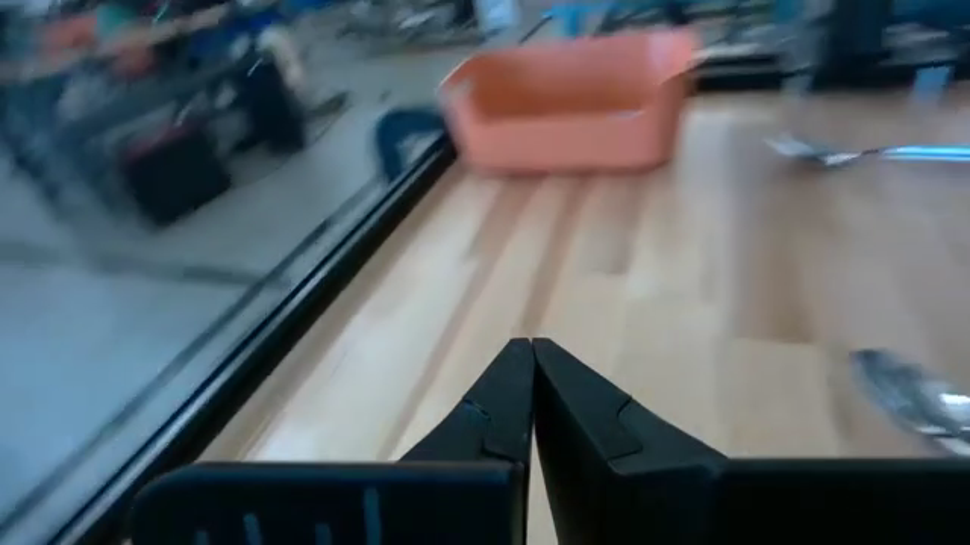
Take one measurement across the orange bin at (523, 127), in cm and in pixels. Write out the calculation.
Physical span ≈ 19.0 cm
Opposite edges: (447, 121), (686, 96)
Span in pixels = √((686 - 447)² + (121 - 96)²) = 240 px
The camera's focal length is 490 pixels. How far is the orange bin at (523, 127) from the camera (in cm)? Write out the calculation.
Depth = focal length · physical span / span in pixels = 490 · 19.0 / 240 = 38.8 cm
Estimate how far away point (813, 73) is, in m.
0.474
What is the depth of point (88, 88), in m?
2.755
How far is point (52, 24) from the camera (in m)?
2.600
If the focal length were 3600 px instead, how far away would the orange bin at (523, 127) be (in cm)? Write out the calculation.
Depth = focal length · physical span / span in pixels = 3600 · 19.0 / 240 = 285.0 cm
